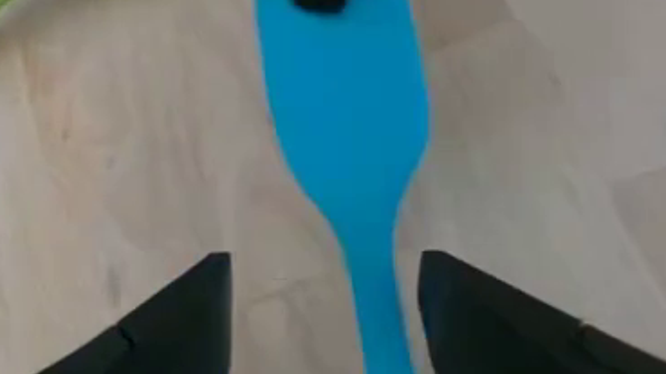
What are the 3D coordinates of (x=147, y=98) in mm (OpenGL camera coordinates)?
(-58, 27, -175)

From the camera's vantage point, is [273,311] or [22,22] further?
[22,22]

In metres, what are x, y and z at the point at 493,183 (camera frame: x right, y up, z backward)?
(0.040, 0.001, -0.153)

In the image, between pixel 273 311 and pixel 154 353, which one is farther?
pixel 273 311

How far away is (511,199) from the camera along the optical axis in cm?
15.1

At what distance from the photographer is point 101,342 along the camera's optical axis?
0.067 metres

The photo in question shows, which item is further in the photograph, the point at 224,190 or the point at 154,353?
the point at 224,190

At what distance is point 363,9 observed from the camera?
121mm

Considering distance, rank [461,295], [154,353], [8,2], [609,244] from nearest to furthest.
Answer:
[154,353] → [461,295] → [609,244] → [8,2]

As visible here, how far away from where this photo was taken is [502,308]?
0.083 m

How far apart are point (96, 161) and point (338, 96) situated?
0.089 meters

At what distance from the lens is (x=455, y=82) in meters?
0.162

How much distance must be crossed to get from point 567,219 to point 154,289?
0.353ft

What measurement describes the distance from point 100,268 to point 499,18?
132 mm

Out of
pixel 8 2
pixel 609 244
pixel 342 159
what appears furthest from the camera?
pixel 8 2

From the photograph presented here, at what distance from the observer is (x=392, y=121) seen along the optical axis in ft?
0.397

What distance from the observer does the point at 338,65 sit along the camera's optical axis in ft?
0.402

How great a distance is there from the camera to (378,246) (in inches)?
4.78

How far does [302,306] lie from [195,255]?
33 millimetres

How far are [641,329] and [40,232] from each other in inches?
6.28

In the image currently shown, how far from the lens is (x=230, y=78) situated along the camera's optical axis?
17.3 centimetres

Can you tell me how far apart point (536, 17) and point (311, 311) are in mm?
100

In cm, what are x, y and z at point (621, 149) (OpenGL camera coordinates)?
(7.0, 0.9, -15.1)
